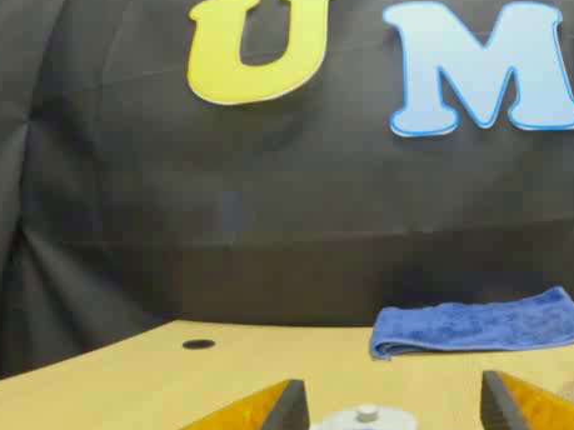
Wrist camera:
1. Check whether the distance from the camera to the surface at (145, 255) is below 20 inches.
no
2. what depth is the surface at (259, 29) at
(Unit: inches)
30.7
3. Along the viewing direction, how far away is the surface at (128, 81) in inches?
32.6
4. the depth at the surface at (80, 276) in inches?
33.5
